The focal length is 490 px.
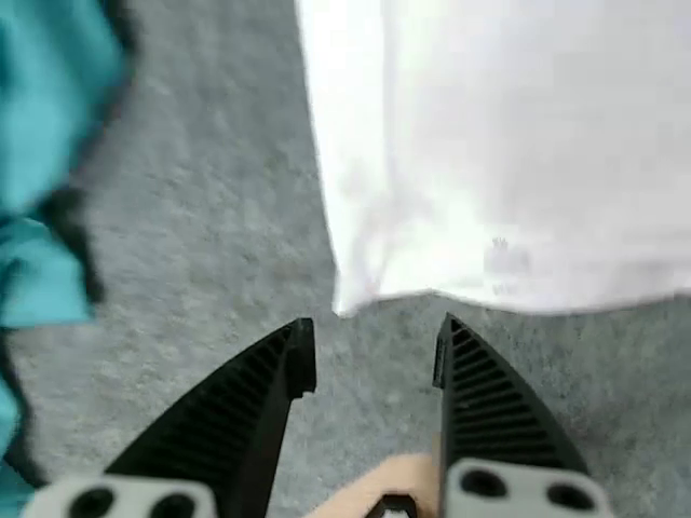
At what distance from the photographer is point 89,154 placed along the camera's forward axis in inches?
7.15

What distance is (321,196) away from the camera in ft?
0.609

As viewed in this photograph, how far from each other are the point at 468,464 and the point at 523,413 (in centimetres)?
2.0

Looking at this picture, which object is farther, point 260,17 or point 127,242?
point 127,242

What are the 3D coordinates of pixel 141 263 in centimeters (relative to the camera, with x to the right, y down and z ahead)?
(-7.7, 0.4, 19.9)

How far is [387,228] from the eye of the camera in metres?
0.189

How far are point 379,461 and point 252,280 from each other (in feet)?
0.350

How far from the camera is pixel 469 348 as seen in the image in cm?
11.5

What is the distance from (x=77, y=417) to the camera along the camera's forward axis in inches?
9.03

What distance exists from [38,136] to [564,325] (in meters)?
0.207

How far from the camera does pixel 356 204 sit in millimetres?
186

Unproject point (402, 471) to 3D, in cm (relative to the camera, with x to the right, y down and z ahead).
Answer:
(3.3, 10.3, 23.5)

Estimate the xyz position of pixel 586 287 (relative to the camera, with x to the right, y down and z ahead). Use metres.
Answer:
(0.102, 0.013, 0.198)

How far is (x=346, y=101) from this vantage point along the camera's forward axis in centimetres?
17.2

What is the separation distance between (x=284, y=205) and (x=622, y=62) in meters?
0.126

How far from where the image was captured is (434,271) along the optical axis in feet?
0.635

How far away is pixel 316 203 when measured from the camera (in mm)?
187

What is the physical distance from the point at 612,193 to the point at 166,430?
17.2 cm

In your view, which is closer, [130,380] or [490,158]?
[490,158]

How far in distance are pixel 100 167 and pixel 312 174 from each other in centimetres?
7.9

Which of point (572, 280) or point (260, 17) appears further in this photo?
point (572, 280)
